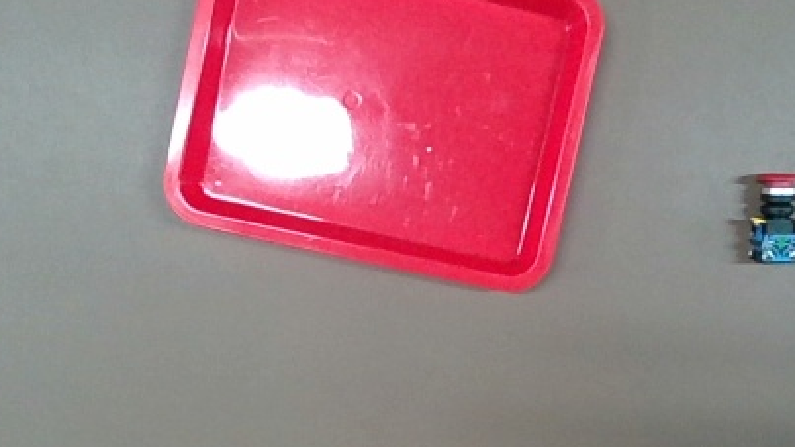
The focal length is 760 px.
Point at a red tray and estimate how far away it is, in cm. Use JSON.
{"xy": [386, 91], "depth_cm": 65.7}
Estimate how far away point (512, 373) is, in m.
0.690
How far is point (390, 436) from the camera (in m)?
0.689
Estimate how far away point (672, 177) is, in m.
0.681
